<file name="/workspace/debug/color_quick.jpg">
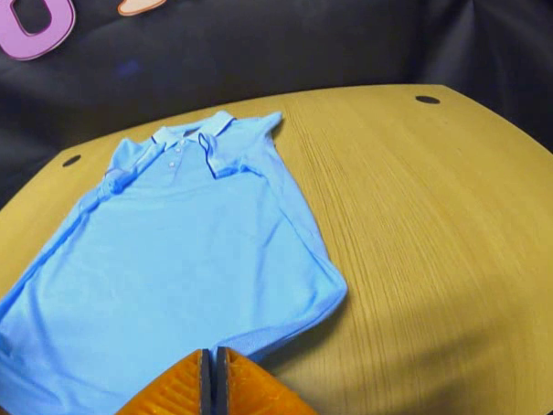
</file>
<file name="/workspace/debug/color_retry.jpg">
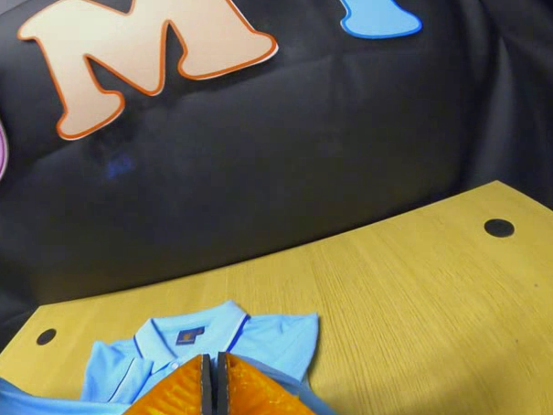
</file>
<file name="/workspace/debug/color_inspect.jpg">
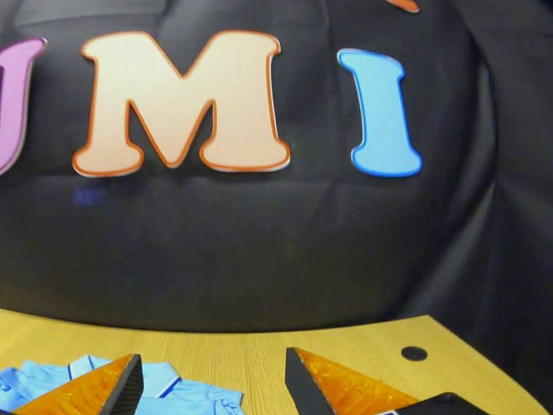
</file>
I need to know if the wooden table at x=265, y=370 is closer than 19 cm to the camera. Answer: no
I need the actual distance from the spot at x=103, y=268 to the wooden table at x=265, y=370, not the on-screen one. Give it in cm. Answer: 33.1
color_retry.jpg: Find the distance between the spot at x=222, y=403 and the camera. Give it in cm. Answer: 8.5
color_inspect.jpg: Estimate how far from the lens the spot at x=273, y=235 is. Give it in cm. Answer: 48.5
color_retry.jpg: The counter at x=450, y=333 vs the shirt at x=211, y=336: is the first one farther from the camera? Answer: no
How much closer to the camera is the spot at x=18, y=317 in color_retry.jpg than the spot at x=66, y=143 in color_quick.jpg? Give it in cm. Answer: 20.6
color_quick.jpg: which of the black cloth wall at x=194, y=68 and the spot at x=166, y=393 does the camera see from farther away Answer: black cloth wall at x=194, y=68
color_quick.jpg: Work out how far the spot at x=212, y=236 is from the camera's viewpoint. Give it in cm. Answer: 29.4
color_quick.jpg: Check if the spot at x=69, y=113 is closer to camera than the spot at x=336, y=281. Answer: no
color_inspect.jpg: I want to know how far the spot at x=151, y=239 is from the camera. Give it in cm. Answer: 43.3
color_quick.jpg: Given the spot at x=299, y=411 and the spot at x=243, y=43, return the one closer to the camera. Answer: spot at x=299, y=411
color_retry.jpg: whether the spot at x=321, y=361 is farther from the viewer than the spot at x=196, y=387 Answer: yes
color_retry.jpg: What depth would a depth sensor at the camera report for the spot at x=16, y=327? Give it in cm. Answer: 45.7
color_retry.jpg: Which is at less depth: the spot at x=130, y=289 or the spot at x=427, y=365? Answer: spot at x=427, y=365
